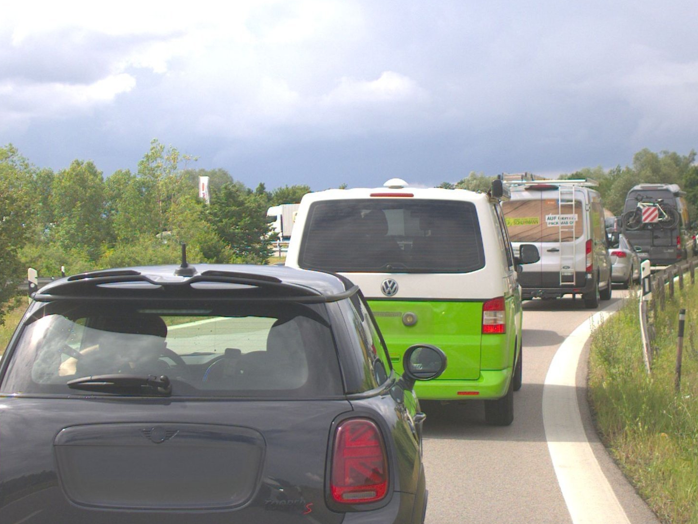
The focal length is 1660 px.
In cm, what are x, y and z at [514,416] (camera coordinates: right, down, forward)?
(130, 121, 1306)

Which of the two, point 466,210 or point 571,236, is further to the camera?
point 571,236

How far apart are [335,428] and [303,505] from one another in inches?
10.4

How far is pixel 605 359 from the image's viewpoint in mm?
19948

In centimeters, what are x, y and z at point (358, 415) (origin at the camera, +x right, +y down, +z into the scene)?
(3, 49, 531)

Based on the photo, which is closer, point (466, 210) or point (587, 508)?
point (587, 508)

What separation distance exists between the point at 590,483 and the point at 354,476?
5797 millimetres

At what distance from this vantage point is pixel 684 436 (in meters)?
12.6

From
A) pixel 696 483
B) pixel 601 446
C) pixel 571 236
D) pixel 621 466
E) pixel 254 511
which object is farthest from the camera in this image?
pixel 571 236

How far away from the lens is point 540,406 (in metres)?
15.1

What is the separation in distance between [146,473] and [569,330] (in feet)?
70.7

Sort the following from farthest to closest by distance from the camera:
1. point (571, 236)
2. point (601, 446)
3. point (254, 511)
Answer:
point (571, 236) > point (601, 446) > point (254, 511)

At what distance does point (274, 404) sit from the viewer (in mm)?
5300

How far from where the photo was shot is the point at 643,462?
1165 cm

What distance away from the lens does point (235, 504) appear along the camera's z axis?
5409 mm

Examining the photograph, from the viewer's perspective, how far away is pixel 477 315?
41.1ft

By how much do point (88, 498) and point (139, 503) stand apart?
10.8 inches

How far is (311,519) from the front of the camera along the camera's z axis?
5184 mm

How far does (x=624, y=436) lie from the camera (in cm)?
1297

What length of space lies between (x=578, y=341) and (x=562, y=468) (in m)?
12.9

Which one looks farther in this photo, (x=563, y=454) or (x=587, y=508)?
(x=563, y=454)

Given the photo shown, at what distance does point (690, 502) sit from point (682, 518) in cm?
42

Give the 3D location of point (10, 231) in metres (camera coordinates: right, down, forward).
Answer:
(-6.92, -0.62, 33.66)
